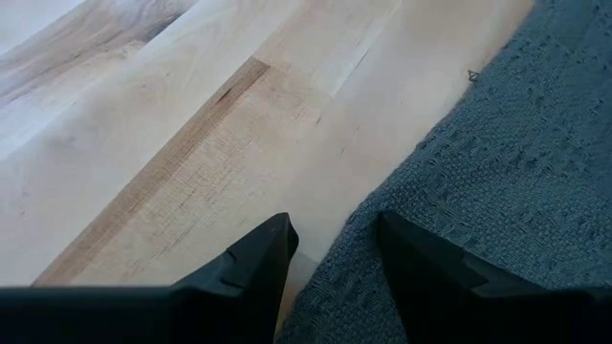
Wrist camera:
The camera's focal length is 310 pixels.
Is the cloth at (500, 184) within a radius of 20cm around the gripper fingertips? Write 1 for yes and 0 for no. 1
